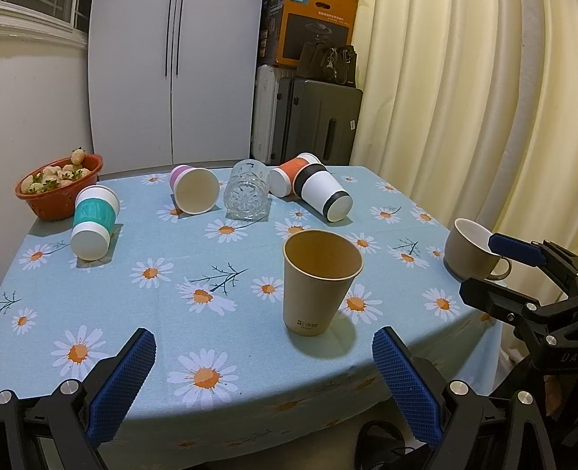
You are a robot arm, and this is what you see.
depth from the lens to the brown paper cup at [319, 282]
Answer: 20.6 cm.
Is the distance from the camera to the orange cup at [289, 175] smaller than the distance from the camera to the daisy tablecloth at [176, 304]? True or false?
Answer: False.
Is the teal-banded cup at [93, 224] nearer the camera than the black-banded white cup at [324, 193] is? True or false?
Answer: True.
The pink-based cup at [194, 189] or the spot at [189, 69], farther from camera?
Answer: The spot at [189, 69].
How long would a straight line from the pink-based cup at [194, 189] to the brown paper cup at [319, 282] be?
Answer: 27.8 cm.
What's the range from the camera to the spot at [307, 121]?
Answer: 124.0 cm.
